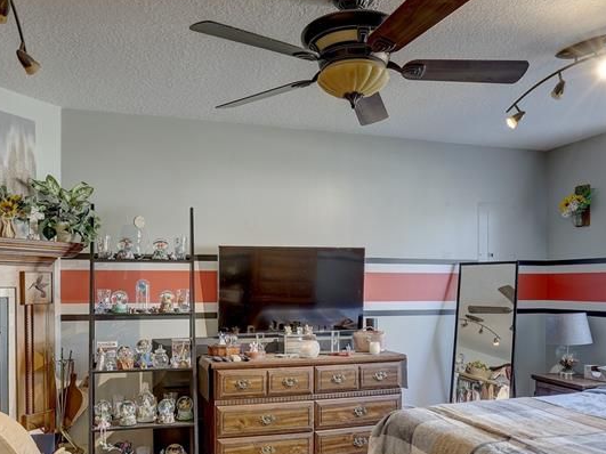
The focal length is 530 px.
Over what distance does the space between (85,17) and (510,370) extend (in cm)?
398

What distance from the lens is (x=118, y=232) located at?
3922 mm

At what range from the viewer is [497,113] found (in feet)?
13.6

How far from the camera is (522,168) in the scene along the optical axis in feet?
17.4

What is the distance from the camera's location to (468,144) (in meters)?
5.08

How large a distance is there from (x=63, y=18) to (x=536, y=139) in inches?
159

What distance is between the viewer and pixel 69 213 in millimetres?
3509

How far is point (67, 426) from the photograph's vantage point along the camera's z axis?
11.6 ft

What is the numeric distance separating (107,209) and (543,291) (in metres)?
4.10

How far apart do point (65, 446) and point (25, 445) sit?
100 inches

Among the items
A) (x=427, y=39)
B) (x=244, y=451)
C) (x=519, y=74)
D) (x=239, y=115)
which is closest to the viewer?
(x=519, y=74)

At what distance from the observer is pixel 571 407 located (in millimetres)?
3129

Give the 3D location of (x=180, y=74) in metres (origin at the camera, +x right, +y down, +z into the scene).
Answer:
(-0.75, -0.91, 3.28)

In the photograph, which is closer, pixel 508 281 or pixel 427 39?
pixel 427 39

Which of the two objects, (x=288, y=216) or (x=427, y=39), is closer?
(x=427, y=39)

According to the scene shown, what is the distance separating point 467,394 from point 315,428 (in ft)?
5.22

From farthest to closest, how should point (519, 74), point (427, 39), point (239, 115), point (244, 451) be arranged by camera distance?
point (239, 115) → point (244, 451) → point (427, 39) → point (519, 74)

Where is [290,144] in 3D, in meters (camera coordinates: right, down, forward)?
(-0.11, -0.67, 4.48)

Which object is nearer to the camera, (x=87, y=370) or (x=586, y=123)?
(x=87, y=370)

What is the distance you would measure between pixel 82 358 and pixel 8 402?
607 millimetres

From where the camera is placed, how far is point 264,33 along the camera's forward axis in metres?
2.78

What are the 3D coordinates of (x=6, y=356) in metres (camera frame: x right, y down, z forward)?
(-1.90, 0.83, 3.22)

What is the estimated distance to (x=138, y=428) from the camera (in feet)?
11.0
